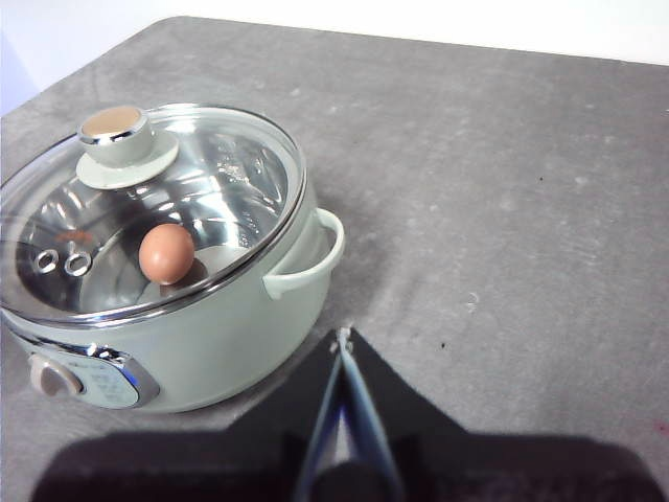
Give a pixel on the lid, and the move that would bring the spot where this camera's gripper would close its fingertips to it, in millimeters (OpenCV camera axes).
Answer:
[210, 178], offset (-122, -92, 302)

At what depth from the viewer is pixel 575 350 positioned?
0.373 meters

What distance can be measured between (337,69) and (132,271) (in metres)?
0.468

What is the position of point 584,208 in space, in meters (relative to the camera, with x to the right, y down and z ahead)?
(0.242, -0.041, 0.474)

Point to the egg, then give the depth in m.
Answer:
[168, 254], 0.380 m

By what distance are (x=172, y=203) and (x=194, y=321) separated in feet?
0.600

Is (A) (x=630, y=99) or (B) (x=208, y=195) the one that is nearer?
(B) (x=208, y=195)

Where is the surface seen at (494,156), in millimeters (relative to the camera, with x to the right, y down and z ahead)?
(176, -108, 546)

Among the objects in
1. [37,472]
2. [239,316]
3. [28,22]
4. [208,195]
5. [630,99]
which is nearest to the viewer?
[239,316]

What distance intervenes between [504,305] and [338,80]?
453 mm

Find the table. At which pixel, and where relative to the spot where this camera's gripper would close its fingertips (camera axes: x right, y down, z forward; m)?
(544, 209), offset (0.204, -0.066, 0.346)

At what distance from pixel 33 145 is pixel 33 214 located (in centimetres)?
39.4

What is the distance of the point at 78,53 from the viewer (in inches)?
47.06

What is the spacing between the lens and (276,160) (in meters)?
0.385

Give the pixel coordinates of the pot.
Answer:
(210,335)

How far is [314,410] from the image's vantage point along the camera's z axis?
0.085 m

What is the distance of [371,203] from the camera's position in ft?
1.697

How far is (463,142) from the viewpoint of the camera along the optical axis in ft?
1.873

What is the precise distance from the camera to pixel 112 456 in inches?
2.11

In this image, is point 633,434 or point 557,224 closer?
point 633,434

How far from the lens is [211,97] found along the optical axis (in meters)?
0.719
